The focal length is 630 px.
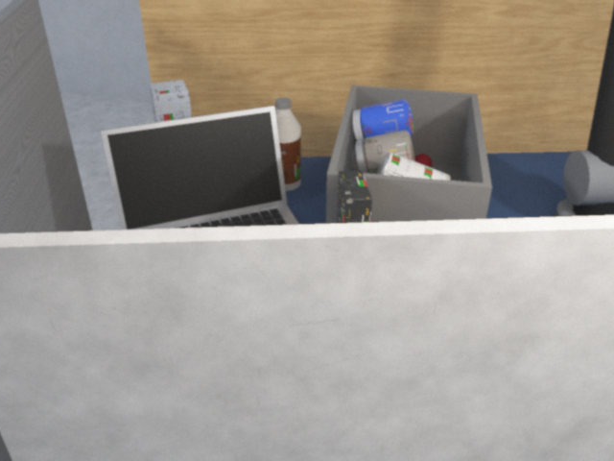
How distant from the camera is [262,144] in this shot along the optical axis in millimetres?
1178

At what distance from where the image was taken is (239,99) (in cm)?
157.5

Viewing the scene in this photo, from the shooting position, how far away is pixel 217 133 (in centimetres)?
114.6

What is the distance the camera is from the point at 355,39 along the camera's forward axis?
1503mm

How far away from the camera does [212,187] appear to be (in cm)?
116.6

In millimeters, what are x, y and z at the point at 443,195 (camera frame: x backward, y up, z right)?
(-990, 56, 218)

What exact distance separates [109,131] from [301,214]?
378 mm

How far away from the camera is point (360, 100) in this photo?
4.308 ft

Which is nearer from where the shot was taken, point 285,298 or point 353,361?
point 285,298

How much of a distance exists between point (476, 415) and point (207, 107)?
1.111 m

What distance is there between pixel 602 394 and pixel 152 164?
80.0 centimetres

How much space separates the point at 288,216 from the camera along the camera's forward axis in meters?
1.186

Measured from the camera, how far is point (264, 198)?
3.950 ft

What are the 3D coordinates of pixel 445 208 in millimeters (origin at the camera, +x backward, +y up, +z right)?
(-1003, 35, 224)

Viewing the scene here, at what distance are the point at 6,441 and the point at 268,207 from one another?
643 millimetres

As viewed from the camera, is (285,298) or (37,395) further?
(37,395)

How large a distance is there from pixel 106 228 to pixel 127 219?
69.85 inches

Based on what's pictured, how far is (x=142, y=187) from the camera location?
1124 mm

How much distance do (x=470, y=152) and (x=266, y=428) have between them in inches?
28.22

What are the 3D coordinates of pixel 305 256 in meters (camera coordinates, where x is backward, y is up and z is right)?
(-0.561, -0.024, -0.001)
